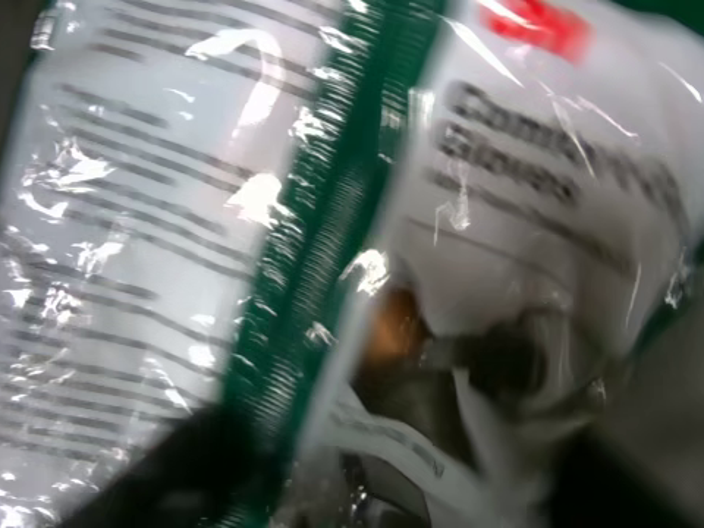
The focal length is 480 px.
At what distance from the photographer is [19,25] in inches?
4.49

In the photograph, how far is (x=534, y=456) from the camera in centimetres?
7.3

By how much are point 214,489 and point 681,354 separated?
95mm

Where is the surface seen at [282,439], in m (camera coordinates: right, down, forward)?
(-0.012, 0.031, 0.085)

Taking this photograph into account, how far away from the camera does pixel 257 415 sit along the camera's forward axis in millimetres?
86

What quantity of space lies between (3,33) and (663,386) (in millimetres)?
168

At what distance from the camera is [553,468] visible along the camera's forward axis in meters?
0.07

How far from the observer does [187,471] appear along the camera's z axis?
0.229ft

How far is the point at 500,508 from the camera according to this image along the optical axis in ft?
0.25

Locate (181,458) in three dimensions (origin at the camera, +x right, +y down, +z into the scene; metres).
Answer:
(-0.025, 0.028, 0.071)

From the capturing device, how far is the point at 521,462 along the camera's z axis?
0.243ft

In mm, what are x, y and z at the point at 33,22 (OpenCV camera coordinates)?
(-73, -55, 114)

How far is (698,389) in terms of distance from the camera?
0.10 metres

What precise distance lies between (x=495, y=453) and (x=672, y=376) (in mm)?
50

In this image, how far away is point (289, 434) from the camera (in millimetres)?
85
